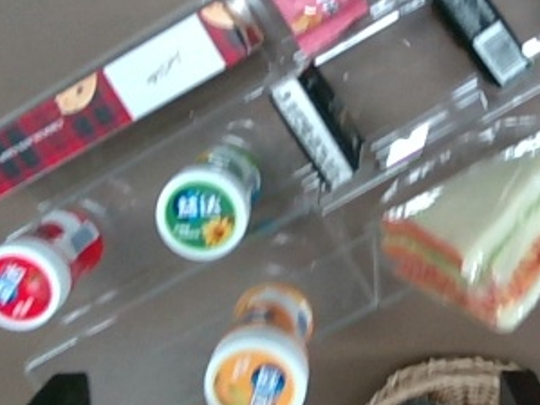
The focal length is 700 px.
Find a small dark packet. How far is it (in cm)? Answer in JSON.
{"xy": [465, 6], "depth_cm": 42.0}
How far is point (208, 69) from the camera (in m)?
0.46
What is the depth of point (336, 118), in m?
0.45
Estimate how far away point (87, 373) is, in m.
0.62
